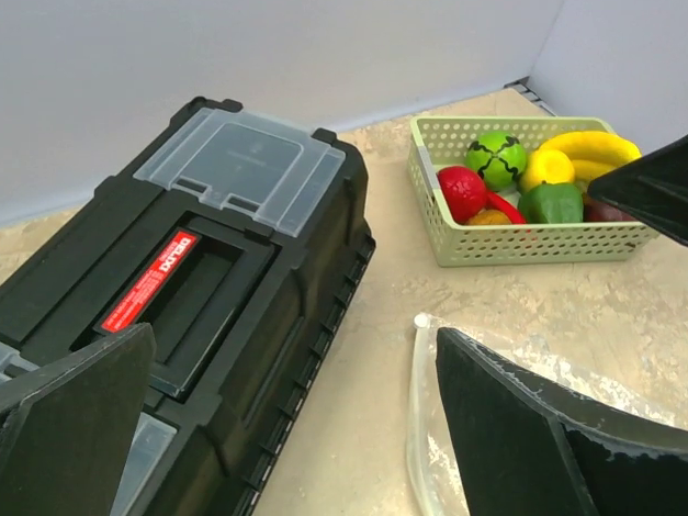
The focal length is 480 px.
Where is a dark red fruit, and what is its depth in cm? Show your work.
Location: (460, 181)
Opposite edges: (454, 166), (474, 214)
Size in pixels = sqrt((474 - 454)^2 + (214 - 166)^2) = 52 px
Physical size ≈ 6.6 cm
Depth = focal length * physical size / size in pixels = 480 * 6.6 / 52 = 60.9 cm
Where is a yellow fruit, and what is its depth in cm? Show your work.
Location: (551, 168)
Opposite edges: (523, 173), (571, 161)
Size in pixels = sqrt((571 - 523)^2 + (173 - 161)^2) = 49 px
Physical size ≈ 6.8 cm
Depth = focal length * physical size / size in pixels = 480 * 6.8 / 49 = 66.6 cm
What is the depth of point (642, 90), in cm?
73.6
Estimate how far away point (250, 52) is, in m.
0.599
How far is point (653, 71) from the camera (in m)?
0.715
